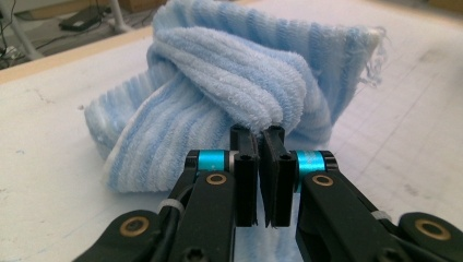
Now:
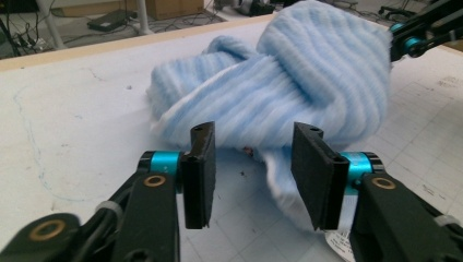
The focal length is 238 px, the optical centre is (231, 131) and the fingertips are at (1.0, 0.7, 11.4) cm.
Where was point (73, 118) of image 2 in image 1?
[14, 154]
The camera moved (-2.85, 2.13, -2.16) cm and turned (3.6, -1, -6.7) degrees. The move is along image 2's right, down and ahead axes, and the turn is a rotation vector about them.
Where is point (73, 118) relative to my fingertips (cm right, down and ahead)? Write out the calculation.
Same point in image 1: (14, 154)
Lens distortion: small
Corrected for the turn = (14, 154) rotated by (-3.6, 1, 6.7) degrees = (18, 144)
Parallax in x = 18 - 73 = -55 px
Pixels from centre = 18 - 231 = -213 px
Depth = (focal length · move right - pixels from centre · move ahead) / parallax = (238 · (-2.85) - (-213) · (-2.16)) / (-55) = (-678.3 - 460.08) / (-55) = -1138.38 / (-55) = 20.7 cm
Right of the camera ≈ -13.9 cm
Down from the camera ≈ -1.1 cm
From the fingertips = (right, down, depth) - fingertips = (-13.9, -1.1, 20.7) - (1.0, 0.7, 11.4) = (-14.9, -1.8, 9.3) cm
Between the fingers? no
